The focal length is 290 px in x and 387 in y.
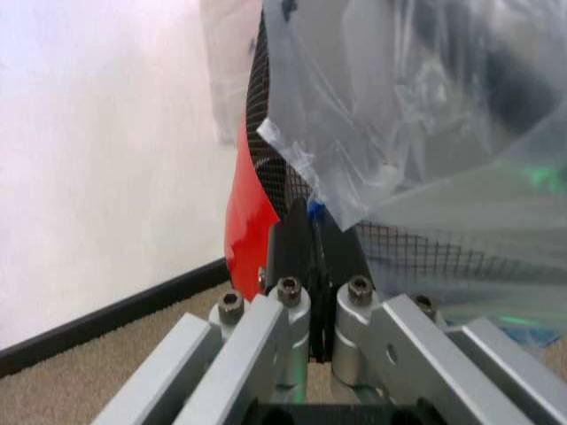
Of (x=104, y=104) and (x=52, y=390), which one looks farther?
(x=52, y=390)

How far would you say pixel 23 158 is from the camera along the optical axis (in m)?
0.385

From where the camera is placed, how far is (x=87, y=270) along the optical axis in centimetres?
49.9

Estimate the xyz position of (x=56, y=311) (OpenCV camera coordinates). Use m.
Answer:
(-0.414, 0.132, 0.519)

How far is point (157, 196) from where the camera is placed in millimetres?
479

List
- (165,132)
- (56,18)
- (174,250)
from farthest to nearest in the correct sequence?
(174,250) → (165,132) → (56,18)

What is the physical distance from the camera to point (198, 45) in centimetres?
39.3

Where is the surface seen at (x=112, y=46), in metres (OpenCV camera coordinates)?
(-0.217, -0.161, 0.360)

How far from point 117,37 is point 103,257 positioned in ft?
0.933

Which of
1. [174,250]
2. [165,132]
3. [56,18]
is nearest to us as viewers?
[56,18]

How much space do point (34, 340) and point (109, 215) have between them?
0.259 metres

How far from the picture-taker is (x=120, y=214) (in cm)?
47.2

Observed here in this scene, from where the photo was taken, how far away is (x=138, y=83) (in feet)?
1.281

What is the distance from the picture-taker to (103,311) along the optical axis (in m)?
0.550

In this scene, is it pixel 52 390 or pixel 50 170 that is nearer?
pixel 50 170

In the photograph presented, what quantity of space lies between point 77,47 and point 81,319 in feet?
1.261

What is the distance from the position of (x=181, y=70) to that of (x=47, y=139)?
193 mm

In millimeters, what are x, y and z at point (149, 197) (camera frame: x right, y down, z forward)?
(-222, -21, 475)

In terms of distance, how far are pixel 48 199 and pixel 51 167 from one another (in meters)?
0.043

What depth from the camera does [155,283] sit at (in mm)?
565

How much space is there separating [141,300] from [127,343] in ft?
0.216

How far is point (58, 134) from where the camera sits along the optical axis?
387 millimetres

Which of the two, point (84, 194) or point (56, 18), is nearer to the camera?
point (56, 18)
